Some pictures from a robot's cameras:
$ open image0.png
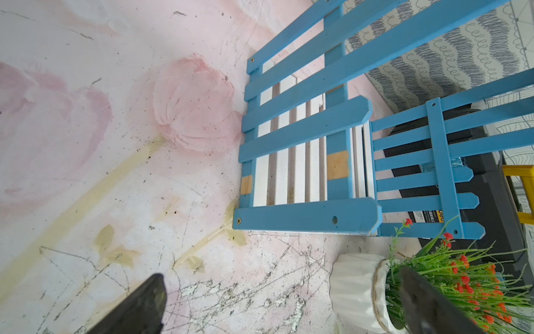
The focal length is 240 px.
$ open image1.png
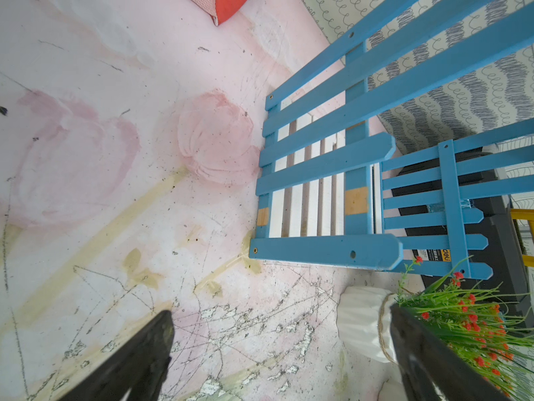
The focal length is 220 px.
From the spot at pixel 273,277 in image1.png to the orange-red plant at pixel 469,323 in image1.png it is 0.229 m.
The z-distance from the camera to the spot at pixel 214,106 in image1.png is 0.268 m.
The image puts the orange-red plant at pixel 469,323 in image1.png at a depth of 0.241 m.
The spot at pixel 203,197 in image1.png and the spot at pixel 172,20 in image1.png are 0.186 m apart.
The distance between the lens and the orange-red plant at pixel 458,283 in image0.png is 0.264 m.
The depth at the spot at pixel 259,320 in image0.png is 0.281 m.
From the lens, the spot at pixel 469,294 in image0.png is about 0.256 m away.
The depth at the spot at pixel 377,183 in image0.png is 0.447 m.
